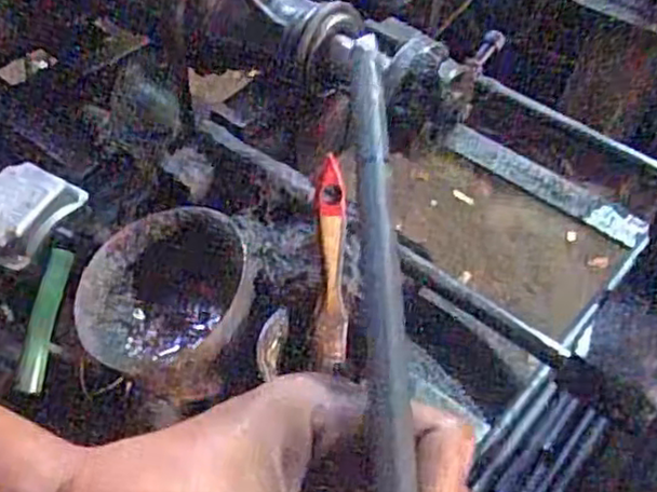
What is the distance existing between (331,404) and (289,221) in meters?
0.327

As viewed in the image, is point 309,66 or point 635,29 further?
point 309,66

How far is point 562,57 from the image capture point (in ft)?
1.806

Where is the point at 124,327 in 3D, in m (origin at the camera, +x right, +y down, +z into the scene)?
(-0.148, 0.059, 0.517)

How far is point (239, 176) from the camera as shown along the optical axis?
1.771ft

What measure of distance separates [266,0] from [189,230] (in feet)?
0.667

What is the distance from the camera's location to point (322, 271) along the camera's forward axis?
0.495 meters

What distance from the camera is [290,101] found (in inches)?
25.17

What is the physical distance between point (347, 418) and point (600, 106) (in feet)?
1.505

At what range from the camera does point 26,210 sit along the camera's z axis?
1.824 ft

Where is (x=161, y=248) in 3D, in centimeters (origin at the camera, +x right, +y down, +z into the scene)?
(-12.2, 0.2, 52.3)

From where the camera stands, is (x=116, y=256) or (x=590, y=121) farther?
(x=590, y=121)

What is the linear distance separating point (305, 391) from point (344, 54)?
1.401 ft

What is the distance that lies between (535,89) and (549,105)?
0.78 inches

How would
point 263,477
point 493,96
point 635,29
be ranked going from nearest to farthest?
point 263,477
point 635,29
point 493,96

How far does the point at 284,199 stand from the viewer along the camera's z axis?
0.528m

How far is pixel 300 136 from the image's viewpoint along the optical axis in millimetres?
656

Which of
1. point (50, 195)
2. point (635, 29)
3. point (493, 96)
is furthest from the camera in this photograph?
point (493, 96)

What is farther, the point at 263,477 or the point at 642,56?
the point at 642,56

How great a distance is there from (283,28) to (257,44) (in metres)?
0.034

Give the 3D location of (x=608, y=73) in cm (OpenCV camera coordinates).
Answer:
(20.9, -12.9, 54.6)

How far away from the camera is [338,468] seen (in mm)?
193

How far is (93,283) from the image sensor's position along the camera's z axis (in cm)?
51.8
